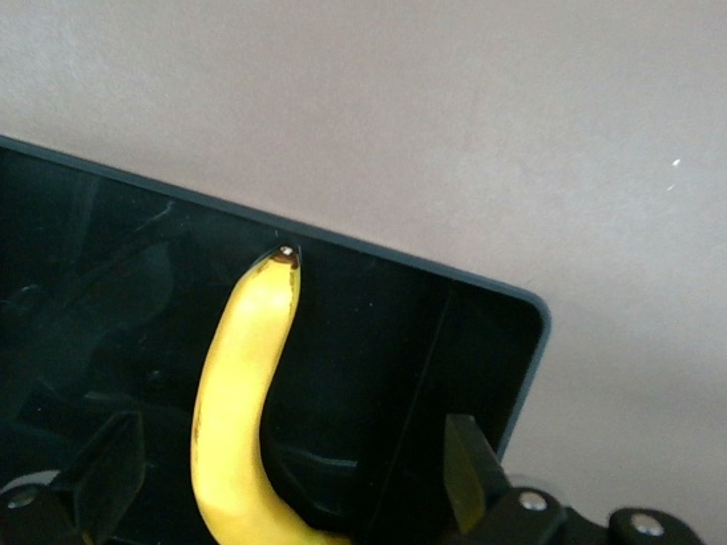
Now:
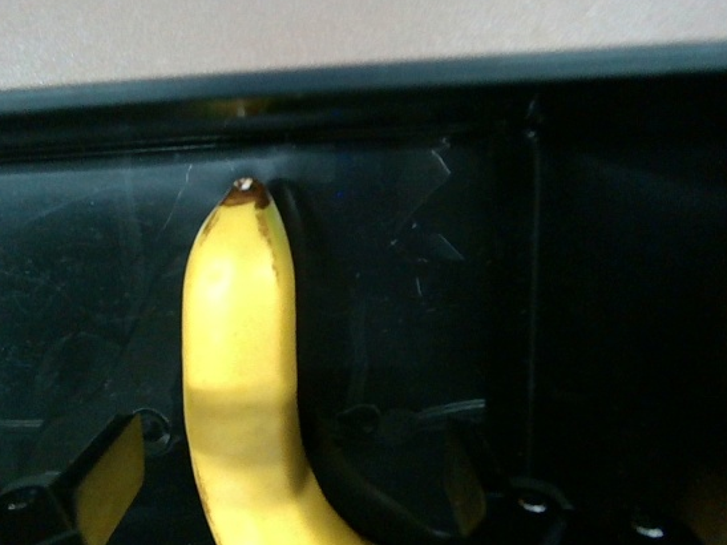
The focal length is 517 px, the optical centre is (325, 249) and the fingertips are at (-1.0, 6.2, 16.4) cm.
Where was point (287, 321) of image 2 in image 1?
[284, 338]
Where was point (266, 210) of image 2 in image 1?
[295, 271]
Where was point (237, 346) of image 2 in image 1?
[254, 343]
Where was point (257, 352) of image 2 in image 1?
[264, 351]
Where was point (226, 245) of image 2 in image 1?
[268, 283]
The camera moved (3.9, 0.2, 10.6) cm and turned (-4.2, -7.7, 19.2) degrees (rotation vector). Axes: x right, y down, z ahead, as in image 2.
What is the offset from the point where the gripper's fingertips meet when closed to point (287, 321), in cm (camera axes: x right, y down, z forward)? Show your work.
In image 1: (284, 338)
Lens distortion: small
Without the rotation = (284, 338) rotated by (4.2, 7.7, -19.2) degrees = (377, 297)
Shift in x = 377 - 287 = 90 px
Pixels from centre = 377 - 325 = 52 px
Depth = (focal length * move right - pixels from centre * move ahead) / shift = (517 * 3.9 - 52 * 10.6) / 90 = (2016.3 - 551.2) / 90 = 1465.1 / 90 = 16.3 cm
Right of the camera = (x - centre x) * depth / focal length = (287 - 325) * 16.3 / 517 = -1.2 cm
Down from the camera = (y - centre y) * depth / focal length = (321 - 249) * 16.3 / 517 = 2.3 cm
Offset = (right, down, depth) - fingertips = (-1.2, 2.3, 16.3) - (-1.0, 6.2, 16.4) = (-0.2, -3.9, -0.1) cm
Between the fingers? no
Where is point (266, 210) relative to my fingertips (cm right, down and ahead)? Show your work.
In image 1: (295, 271)
Lens distortion: small
Without the rotation = (295, 271) rotated by (4.2, 7.7, -19.2) degrees = (366, 231)
Shift in x = 366 - 266 = 100 px
Pixels from centre = 366 - 325 = 41 px
Depth = (focal length * move right - pixels from centre * move ahead) / shift = (517 * 3.9 - 41 * 10.6) / 100 = (2016.3 - 434.6) / 100 = 1581.7 / 100 = 15.8 cm
Right of the camera = (x - centre x) * depth / focal length = (266 - 325) * 15.8 / 517 = -1.8 cm
Down from the camera = (y - centre y) * depth / focal length = (210 - 249) * 15.8 / 517 = -1.2 cm
Offset = (right, down, depth) - fingertips = (-1.8, -1.2, 15.8) - (-1.0, 6.2, 16.4) = (-0.8, -7.4, -0.6) cm
Between the fingers? no
